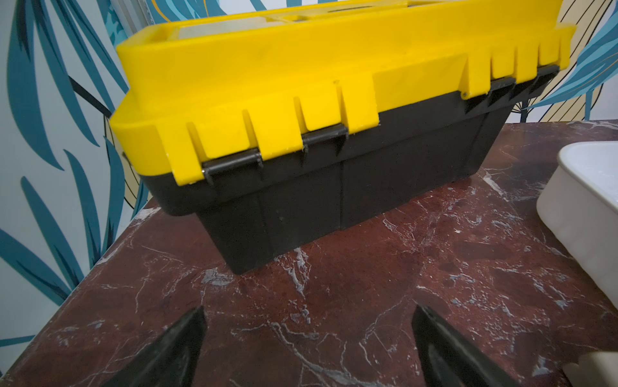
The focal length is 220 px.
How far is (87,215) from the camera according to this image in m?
0.29

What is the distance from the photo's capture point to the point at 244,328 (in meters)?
0.18

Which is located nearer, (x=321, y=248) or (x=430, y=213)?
(x=321, y=248)

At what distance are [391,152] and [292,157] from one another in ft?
0.33

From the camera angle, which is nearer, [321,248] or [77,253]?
[321,248]

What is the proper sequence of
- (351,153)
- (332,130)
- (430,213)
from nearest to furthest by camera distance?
(332,130), (351,153), (430,213)

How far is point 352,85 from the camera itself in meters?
0.13

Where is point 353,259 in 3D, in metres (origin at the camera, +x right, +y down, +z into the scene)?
(0.047, 0.063, 0.219)

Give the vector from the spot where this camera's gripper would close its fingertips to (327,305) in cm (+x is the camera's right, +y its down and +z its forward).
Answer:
(1.7, 4.2, 9.3)

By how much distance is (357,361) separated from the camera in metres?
0.16

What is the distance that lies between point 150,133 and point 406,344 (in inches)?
8.24

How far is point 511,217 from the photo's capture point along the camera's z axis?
0.792ft

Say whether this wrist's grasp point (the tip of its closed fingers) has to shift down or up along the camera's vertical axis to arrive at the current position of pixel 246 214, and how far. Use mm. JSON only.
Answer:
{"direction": "up", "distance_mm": 35}

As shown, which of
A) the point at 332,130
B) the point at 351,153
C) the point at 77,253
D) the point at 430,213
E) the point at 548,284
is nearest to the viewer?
the point at 332,130

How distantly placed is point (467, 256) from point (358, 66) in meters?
0.20

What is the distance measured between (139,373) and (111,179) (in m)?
0.36

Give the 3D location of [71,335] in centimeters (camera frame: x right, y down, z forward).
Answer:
(-20.4, 11.5, 18.6)

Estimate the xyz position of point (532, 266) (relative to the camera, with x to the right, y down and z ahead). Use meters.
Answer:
(0.210, 0.064, 0.201)

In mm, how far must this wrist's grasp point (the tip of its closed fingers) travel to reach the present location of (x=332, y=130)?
92

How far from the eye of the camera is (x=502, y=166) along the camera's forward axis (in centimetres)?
30.5

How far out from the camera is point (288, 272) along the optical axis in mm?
213

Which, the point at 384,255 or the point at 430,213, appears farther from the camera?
the point at 430,213

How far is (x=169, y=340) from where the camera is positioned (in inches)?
2.90

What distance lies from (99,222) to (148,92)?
311mm

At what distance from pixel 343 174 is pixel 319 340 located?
126 mm

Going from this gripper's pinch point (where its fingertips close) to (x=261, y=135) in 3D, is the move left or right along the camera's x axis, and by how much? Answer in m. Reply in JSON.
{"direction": "left", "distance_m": 0.024}

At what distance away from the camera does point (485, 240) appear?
0.733 feet
